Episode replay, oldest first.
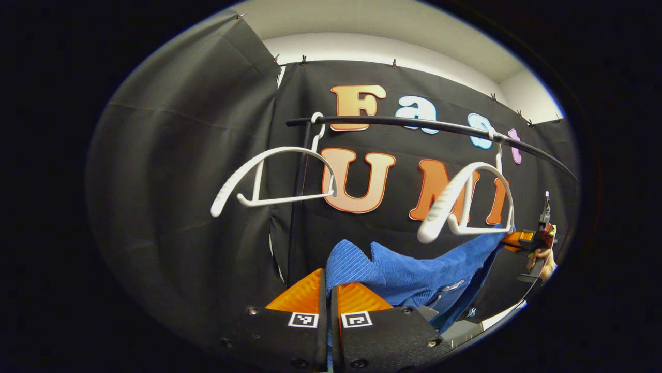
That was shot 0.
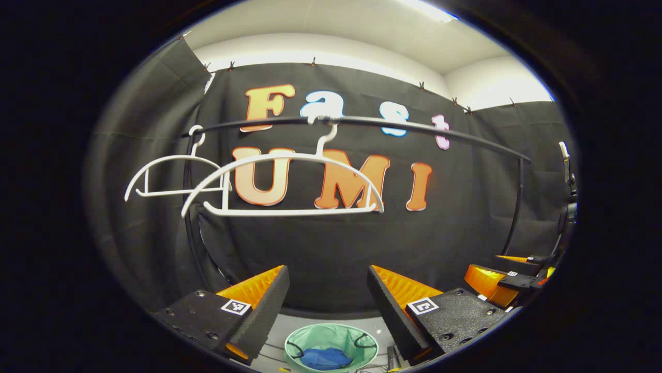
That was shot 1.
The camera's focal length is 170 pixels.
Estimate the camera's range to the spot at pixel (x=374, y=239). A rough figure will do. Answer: 0.77 m
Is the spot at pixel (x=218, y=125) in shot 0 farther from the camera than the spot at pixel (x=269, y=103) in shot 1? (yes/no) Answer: no
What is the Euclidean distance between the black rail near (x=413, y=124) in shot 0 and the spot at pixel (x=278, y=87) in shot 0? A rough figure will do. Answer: 0.87 m
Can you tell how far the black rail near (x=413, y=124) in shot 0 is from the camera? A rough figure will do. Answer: 0.23 m
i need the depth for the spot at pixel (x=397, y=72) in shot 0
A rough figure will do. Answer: 0.66 m
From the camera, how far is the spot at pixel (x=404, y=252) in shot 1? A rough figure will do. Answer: 0.76 m
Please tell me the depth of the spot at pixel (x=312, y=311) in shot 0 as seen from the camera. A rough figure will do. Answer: 0.07 m
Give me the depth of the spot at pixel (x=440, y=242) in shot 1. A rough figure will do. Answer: 0.74 m
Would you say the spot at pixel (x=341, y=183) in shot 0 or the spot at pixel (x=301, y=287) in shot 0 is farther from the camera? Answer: the spot at pixel (x=341, y=183) in shot 0
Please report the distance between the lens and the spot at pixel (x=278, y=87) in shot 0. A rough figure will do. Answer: 0.75 m
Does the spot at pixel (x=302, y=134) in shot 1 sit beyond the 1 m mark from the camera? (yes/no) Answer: no
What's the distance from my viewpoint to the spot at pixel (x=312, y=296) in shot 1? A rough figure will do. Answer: 0.82 m
